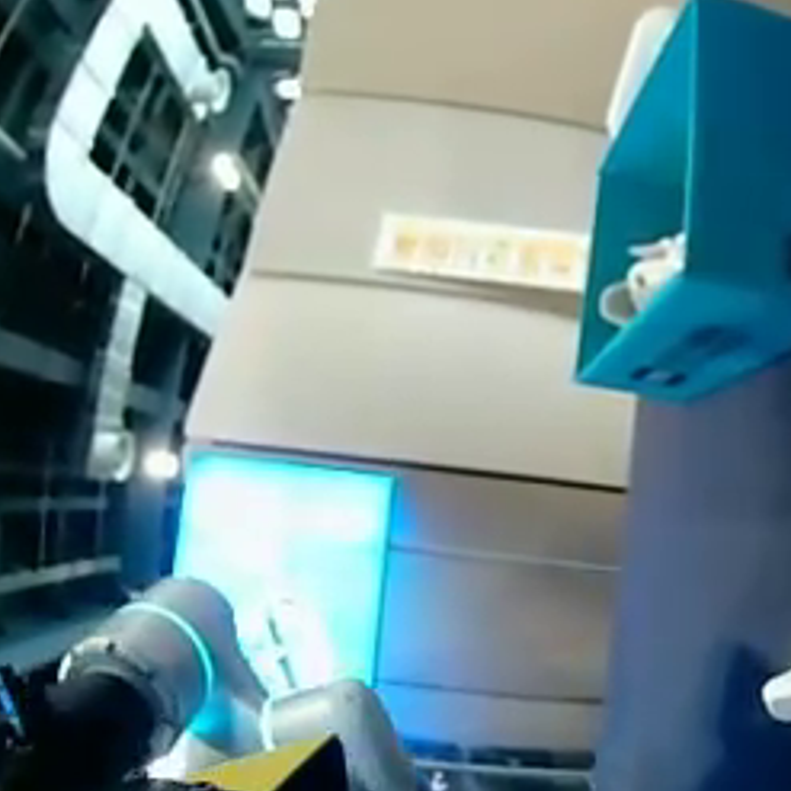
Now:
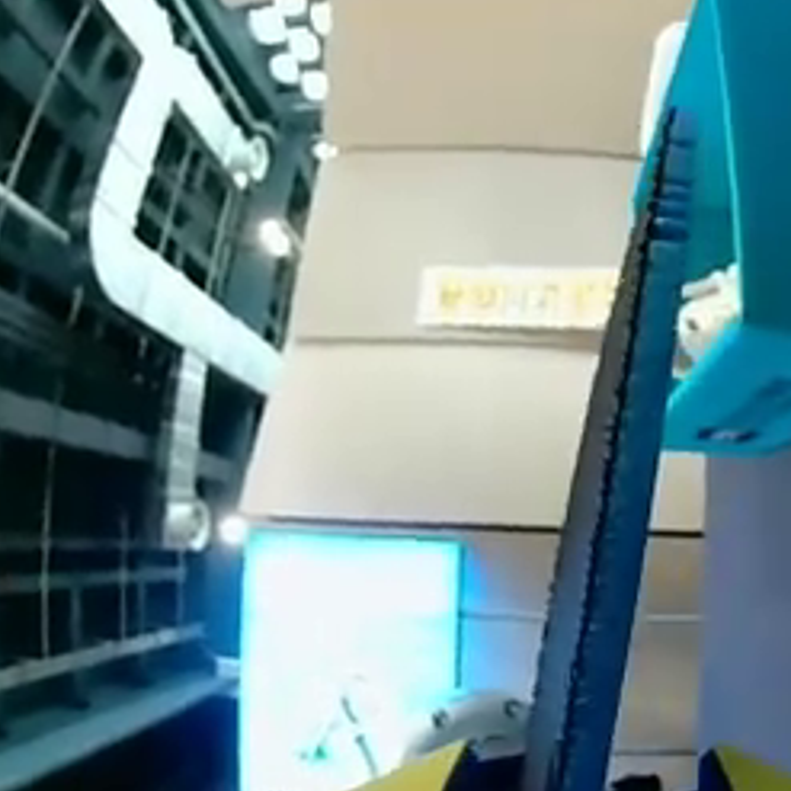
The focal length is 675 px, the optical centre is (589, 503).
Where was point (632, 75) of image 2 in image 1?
[607, 52]
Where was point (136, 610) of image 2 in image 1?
[55, 538]
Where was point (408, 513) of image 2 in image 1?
[346, 447]
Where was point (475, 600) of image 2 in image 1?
[403, 534]
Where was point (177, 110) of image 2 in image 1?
[147, 35]
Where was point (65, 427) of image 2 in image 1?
[2, 348]
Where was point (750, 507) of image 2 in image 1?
[672, 445]
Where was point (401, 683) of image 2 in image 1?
[327, 609]
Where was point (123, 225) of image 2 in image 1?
[79, 147]
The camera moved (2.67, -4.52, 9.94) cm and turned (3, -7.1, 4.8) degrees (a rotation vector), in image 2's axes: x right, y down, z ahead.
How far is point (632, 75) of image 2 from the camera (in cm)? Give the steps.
Same point in image 1: (607, 52)
Lens distortion: too large to triangulate
Depth ≈ 186.7 cm
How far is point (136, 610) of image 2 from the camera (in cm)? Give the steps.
Same point in image 1: (55, 538)
Lens distortion: too large to triangulate
Depth ≈ 543.1 cm
